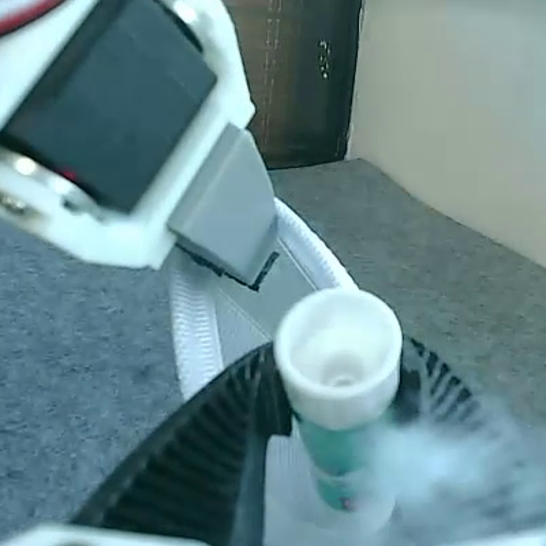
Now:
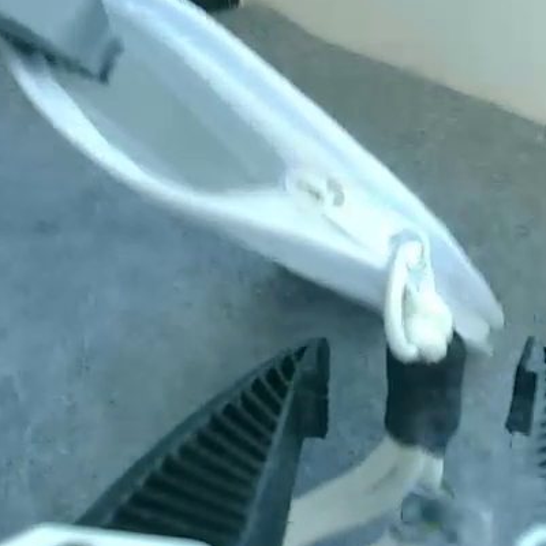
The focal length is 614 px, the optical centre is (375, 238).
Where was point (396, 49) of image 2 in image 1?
[495, 222]
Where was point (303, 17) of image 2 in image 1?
[405, 177]
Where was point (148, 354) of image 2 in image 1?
hidden
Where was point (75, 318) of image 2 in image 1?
hidden
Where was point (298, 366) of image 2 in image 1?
on the gripper
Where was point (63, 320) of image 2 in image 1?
hidden
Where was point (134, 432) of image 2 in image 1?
out of view
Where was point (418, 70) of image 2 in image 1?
[515, 246]
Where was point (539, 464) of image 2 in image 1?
on the gripper
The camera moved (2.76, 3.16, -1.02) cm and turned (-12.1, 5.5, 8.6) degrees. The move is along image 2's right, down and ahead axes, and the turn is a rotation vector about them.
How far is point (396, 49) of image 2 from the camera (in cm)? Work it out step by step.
Same point in image 1: (495, 222)
Lens distortion: small
With the camera's turn undone = (495, 222) rotated by (12.1, -5.5, -8.6) degrees = (424, 77)
Parallax in x = 424 - 396 = 28 px
Pixels from centre = 424 - 375 = 49 px
Depth = (focal length * move right - pixels from centre * move ahead) / parallax = (614 * 2.76 - 49 * (-1.02)) / 28 = (1694.64 - (-49.98)) / 28 = 1744.62 / 28 = 62.3 cm
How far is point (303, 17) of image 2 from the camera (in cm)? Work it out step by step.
Same point in image 1: (405, 177)
Lens distortion: small
With the camera's turn undone = (405, 177) rotated by (12.1, -5.5, -8.6) degrees = (326, 42)
Parallax in y = 42 - 17 = 25 px
Pixels from centre = 42 - 238 = -196 px
Depth = (focal length * move down - pixels from centre * move ahead) / parallax = (614 * 3.16 - (-196) * (-1.02)) / 25 = (1940.24 - 199.92) / 25 = 1740.32 / 25 = 69.6 cm
